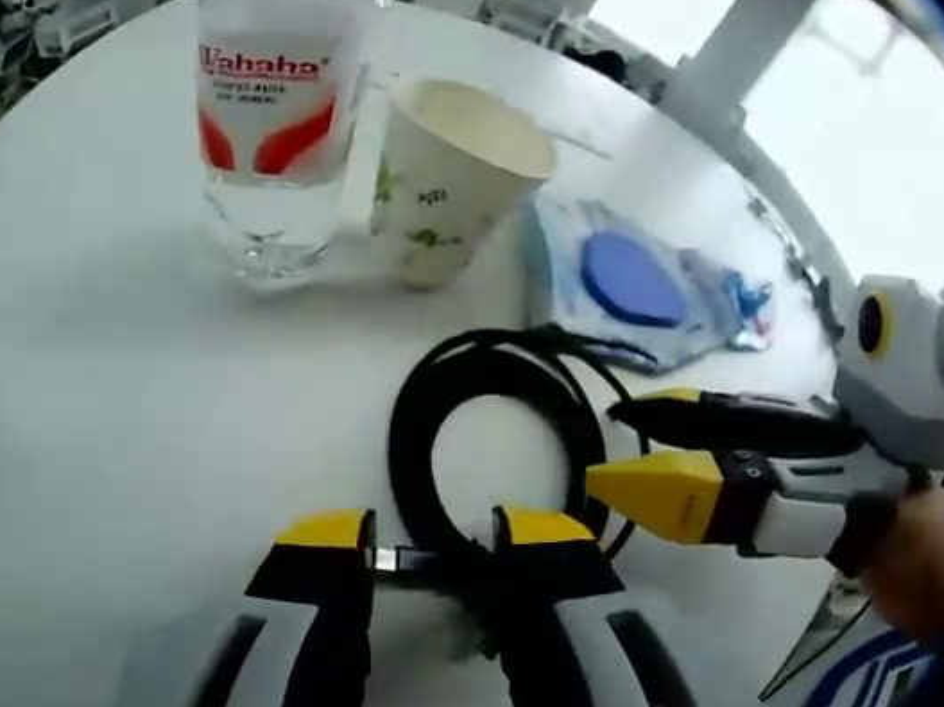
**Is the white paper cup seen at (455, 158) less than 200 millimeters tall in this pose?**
Yes.

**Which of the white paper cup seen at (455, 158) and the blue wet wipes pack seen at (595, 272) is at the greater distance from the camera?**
The blue wet wipes pack is the more distant one.

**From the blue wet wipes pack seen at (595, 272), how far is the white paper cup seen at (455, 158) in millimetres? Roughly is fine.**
approx 136 millimeters

